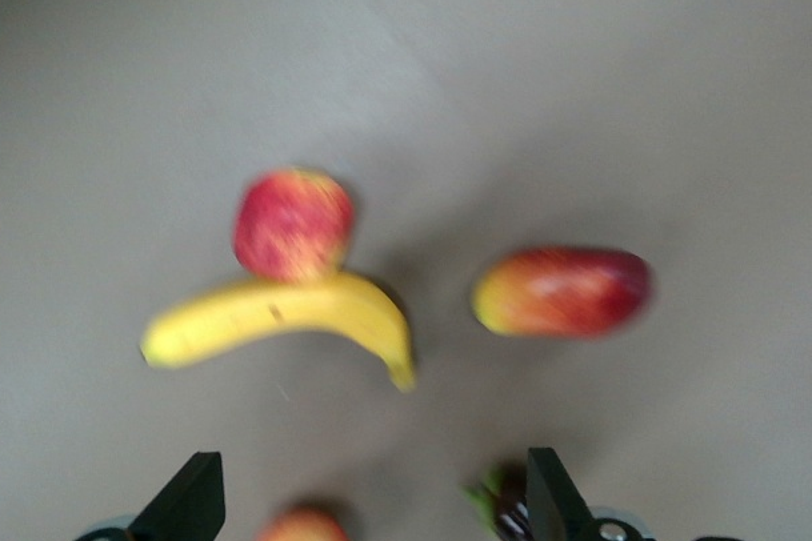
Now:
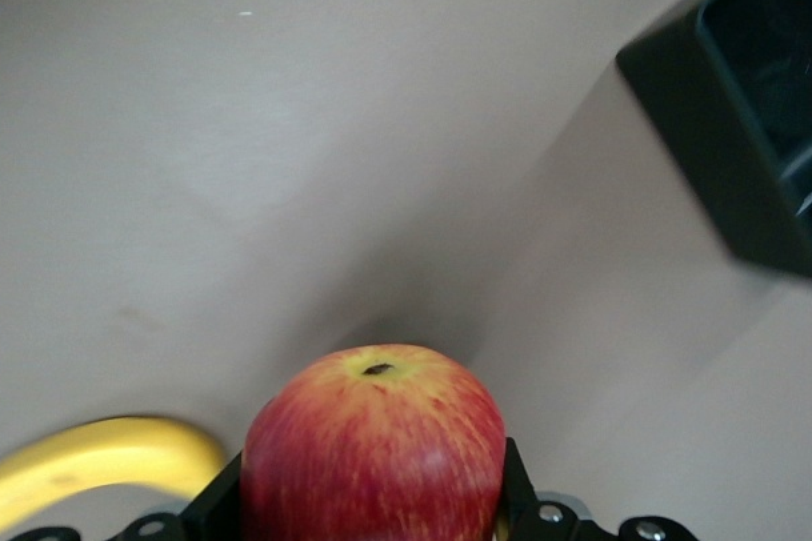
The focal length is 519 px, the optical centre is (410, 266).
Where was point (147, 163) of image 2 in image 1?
[376, 5]
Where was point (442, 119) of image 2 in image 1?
out of view
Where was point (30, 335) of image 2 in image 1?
[238, 168]
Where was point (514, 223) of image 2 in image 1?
[738, 128]
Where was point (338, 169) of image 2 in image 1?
[566, 40]
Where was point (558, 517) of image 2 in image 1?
on the gripper
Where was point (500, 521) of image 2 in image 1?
on the gripper
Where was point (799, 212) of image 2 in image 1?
out of view
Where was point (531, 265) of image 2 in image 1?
[745, 178]
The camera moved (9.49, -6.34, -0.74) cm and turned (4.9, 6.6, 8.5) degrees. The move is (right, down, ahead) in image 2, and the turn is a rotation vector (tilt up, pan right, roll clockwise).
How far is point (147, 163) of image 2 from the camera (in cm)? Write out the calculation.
Same point in image 1: (376, 5)
Lens distortion: small
Corrected for the turn = (376, 5) rotated by (-4.9, -6.6, -8.5) degrees = (283, 66)
Shift in x = 283 - 147 = 136 px
Pixels from centre = 283 - 410 = -127 px
Depth = (focal length * move right - pixels from centre * move ahead) / shift = (519 * 9.49 - (-127) * (-0.74)) / 136 = (4925.31 - 93.98) / 136 = 4831.33 / 136 = 35.5 cm
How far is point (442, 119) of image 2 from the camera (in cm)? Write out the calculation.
Same point in image 1: out of view, so can't triangulate
Depth by eye ≈ 38.5 cm
